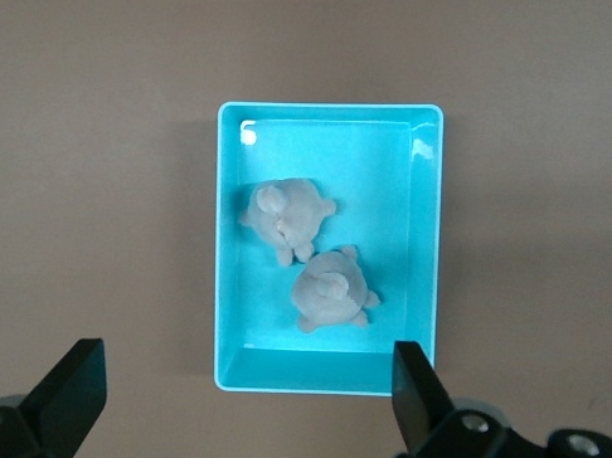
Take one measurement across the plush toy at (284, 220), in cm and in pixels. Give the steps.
Actual size ≈ 8.7 cm
Opposite edges: (266, 241), (314, 186)
Size in pixels = √((314 − 266)² + (241 − 186)²) = 73 px
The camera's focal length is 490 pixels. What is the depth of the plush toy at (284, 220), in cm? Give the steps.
Depth = focal length × actual size / size in pixels = 490 × 8.7 / 73 = 58.4 cm
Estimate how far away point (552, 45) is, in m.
0.612
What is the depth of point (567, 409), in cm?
63.0
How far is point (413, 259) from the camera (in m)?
0.607
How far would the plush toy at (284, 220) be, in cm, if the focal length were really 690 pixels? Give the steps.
Depth = focal length × actual size / size in pixels = 690 × 8.7 / 73 = 82.2 cm
